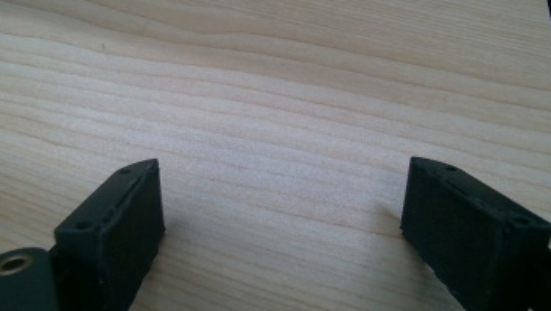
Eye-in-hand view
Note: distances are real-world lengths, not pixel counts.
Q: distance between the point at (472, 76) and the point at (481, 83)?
It's about 0.004 m.

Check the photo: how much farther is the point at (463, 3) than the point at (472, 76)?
0.022 m behind.

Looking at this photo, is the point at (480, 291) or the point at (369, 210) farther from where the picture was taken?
That would be the point at (369, 210).

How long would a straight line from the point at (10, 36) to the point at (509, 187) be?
I'd say 0.203 m.

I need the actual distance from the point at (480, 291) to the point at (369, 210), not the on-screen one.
Just about 0.043 m.

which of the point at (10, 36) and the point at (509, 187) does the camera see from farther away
The point at (10, 36) is further away.

